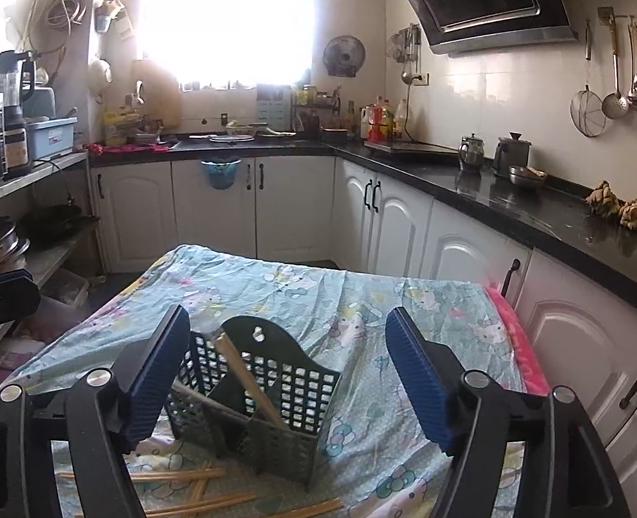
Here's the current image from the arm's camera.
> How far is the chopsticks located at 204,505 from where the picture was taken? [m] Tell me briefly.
Along the camera's viewing axis, the chopsticks located at 204,505 is 0.26 m out.
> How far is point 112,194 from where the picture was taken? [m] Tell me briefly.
Along the camera's viewing axis, point 112,194 is 1.39 m out.
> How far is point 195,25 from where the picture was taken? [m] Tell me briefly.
Along the camera's viewing axis, point 195,25 is 1.65 m out.
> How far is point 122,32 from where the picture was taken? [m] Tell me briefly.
Along the camera's viewing axis, point 122,32 is 1.44 m out.
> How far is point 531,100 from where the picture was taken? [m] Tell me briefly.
Along the camera's viewing axis, point 531,100 is 1.02 m out.
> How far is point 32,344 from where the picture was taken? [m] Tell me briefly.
Along the camera's viewing axis, point 32,344 is 0.74 m out.
